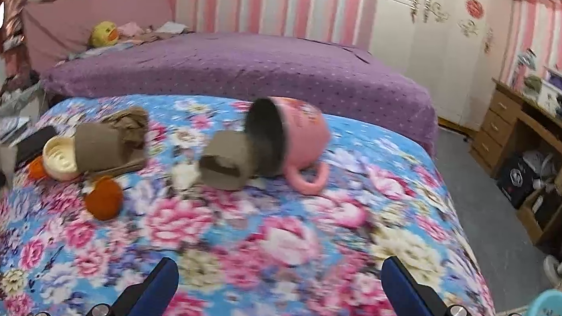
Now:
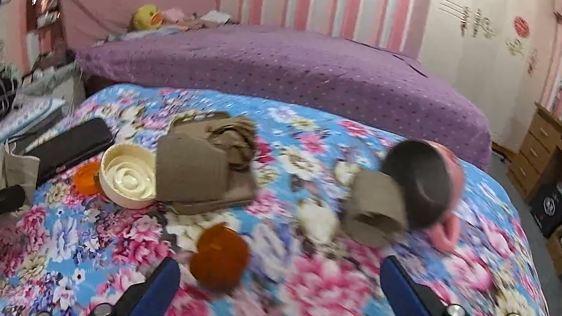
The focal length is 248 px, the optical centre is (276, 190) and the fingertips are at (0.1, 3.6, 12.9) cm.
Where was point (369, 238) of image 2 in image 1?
[219, 181]
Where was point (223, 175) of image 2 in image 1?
[117, 147]
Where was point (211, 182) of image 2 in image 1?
[109, 153]
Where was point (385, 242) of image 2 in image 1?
[240, 186]
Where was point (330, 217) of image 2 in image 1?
[195, 171]
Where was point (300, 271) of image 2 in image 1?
[159, 208]
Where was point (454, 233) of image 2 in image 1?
[321, 178]
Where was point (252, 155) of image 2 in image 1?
[144, 134]
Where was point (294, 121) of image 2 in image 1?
[192, 108]
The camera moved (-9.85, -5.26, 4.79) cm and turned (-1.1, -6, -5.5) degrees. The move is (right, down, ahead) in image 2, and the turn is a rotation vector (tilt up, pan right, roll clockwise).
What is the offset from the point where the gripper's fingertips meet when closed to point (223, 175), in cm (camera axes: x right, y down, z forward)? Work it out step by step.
Same point in image 1: (117, 147)
Lens distortion: too large to triangulate
Depth ~ 18.3 cm
Right of the camera = (x - centre x) * depth / focal length = (223 - 276) * 18.3 / 248 = -3.9 cm
Down from the camera = (y - centre y) * depth / focal length = (175 - 190) * 18.3 / 248 = -1.1 cm
From the fingertips = (right, down, depth) - fingertips = (-3.9, -1.1, 18.3) - (0.1, 3.6, 12.9) = (-4.0, -4.7, 5.4) cm
Between the fingers? no
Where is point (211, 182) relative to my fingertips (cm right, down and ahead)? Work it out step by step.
Same point in image 1: (109, 153)
Lens distortion: too large to triangulate
Depth ~ 18.2 cm
Right of the camera = (x - centre x) * depth / focal length = (211 - 276) * 18.2 / 248 = -4.8 cm
Down from the camera = (y - centre y) * depth / focal length = (182 - 190) * 18.2 / 248 = -0.6 cm
From the fingertips = (right, down, depth) - fingertips = (-4.8, -0.6, 18.2) - (0.1, 3.6, 12.9) = (-4.9, -4.2, 5.3) cm
Between the fingers? no
